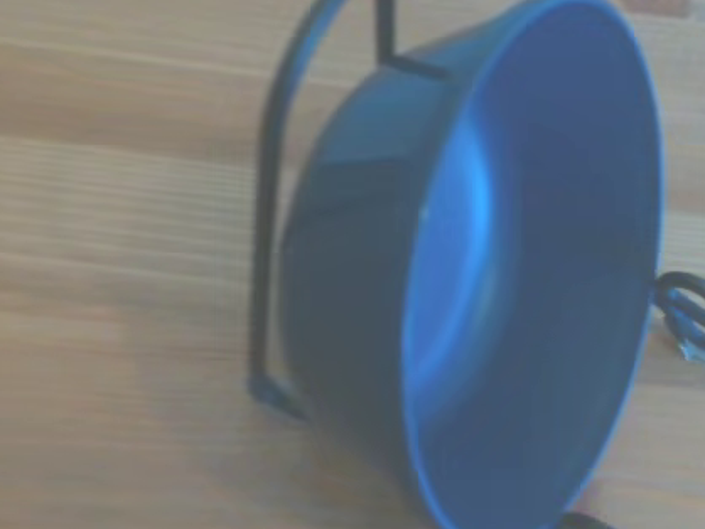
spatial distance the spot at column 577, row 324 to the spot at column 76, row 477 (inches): 5.7
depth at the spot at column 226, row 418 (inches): 11.5
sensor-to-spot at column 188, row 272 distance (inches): 12.2
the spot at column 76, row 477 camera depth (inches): 11.2
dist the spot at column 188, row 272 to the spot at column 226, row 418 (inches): 1.8
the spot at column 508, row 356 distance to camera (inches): 11.6
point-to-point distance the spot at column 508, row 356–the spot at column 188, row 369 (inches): 3.6
